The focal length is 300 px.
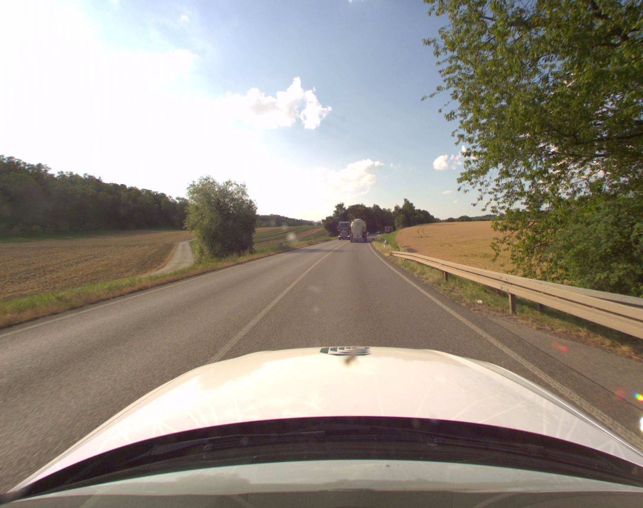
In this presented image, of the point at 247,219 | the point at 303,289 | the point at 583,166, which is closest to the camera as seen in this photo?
the point at 303,289

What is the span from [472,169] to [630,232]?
21.8 feet

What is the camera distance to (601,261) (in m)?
6.42

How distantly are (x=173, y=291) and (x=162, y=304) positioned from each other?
1774 millimetres

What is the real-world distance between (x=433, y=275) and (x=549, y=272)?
3.34 metres

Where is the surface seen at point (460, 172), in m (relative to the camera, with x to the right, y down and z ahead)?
(5.42, -3.15, 11.39)

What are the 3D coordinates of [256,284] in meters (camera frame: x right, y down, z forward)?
(-1.98, 0.91, 9.72)

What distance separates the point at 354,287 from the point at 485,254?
3512 cm

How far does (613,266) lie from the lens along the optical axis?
5.93 metres

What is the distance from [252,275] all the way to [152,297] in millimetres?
4171

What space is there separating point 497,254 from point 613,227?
767 cm

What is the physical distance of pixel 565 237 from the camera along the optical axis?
21.2 feet

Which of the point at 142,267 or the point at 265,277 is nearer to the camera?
the point at 265,277

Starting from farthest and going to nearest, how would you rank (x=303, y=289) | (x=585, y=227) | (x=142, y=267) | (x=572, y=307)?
(x=142, y=267) > (x=303, y=289) > (x=585, y=227) > (x=572, y=307)

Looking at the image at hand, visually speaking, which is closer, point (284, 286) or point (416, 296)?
point (416, 296)

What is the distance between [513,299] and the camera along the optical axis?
570 cm

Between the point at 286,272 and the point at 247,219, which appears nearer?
the point at 286,272

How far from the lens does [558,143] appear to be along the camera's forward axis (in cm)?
772

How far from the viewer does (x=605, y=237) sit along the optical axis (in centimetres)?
593

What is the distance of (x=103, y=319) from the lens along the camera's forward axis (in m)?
5.94

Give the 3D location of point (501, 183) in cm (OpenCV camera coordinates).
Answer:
(702, -270, 1124)

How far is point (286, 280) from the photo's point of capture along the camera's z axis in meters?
10.3

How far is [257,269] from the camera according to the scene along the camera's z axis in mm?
13939
